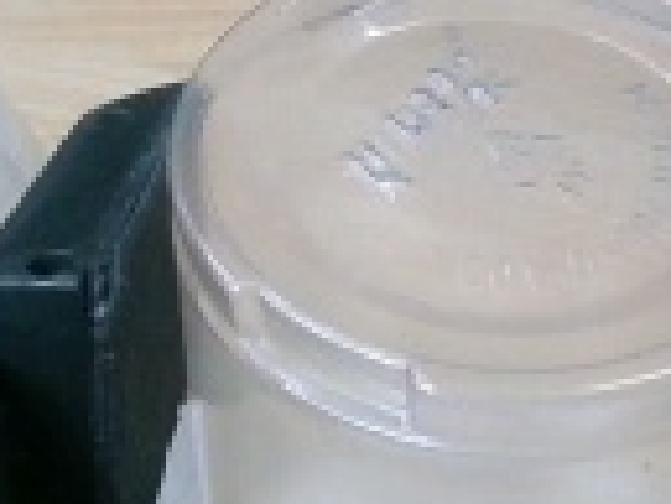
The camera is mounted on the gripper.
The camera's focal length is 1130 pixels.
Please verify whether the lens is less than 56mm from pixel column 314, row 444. no
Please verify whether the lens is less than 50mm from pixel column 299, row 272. no
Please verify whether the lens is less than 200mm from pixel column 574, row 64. yes
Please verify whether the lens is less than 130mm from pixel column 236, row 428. yes
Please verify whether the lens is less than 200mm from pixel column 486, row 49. yes
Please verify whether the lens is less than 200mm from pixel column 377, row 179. yes
